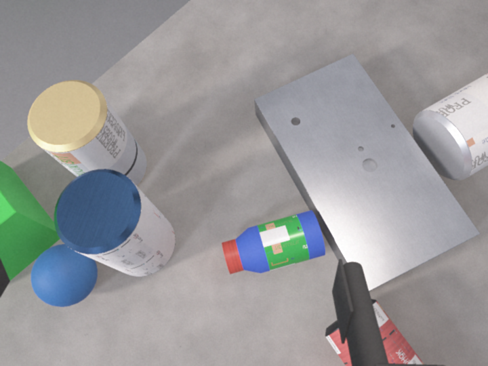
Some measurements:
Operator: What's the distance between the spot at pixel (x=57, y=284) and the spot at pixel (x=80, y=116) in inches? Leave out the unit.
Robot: 5.7
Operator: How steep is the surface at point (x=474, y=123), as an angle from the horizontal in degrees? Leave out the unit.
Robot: 7
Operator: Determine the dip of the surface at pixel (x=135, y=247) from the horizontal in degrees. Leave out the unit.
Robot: 90
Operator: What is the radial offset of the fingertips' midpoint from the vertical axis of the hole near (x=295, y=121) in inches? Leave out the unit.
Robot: 7.6
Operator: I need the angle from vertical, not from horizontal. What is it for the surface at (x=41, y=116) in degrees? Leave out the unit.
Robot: 90
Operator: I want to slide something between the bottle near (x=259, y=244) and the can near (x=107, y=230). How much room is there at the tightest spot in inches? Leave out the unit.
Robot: 1.9
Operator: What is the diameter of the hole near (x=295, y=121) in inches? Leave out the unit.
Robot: 0.4
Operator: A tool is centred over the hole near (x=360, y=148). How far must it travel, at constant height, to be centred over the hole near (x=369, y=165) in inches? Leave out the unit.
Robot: 0.7
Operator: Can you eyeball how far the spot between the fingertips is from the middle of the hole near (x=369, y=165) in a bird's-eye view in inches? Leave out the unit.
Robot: 7.2
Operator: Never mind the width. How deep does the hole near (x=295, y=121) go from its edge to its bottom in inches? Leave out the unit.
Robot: 0.4
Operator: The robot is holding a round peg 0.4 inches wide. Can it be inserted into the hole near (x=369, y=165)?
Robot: yes
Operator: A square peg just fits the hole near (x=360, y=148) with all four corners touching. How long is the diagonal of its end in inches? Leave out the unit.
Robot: 0.2
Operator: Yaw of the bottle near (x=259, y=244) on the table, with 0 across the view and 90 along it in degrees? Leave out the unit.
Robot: 15
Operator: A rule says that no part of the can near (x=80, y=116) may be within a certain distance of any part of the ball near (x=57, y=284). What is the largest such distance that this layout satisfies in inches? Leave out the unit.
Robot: 2.3
